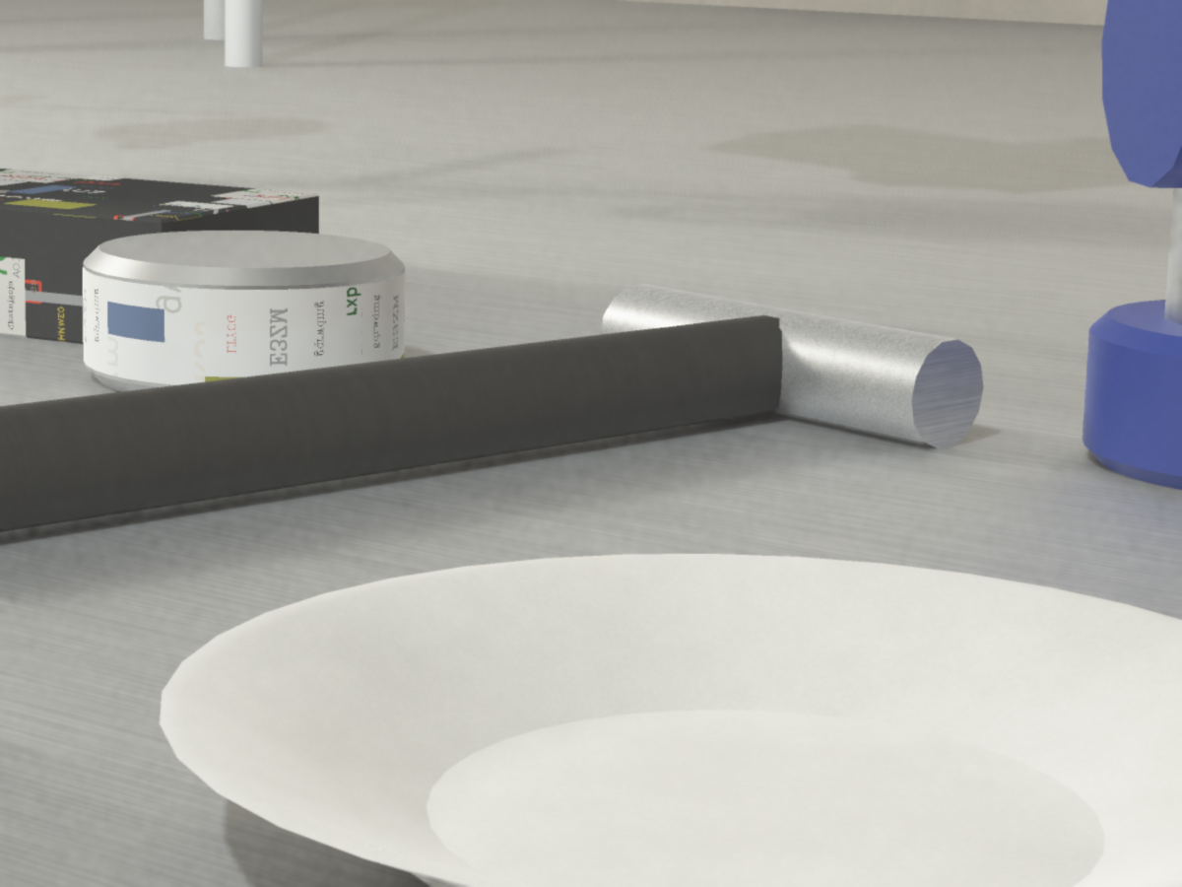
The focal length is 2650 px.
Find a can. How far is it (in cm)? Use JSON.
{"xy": [237, 306], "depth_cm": 66.7}
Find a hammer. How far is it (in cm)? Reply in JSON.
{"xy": [482, 405], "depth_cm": 60.0}
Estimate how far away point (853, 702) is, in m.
0.417
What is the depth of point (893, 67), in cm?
222.7
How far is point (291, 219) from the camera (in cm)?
80.5
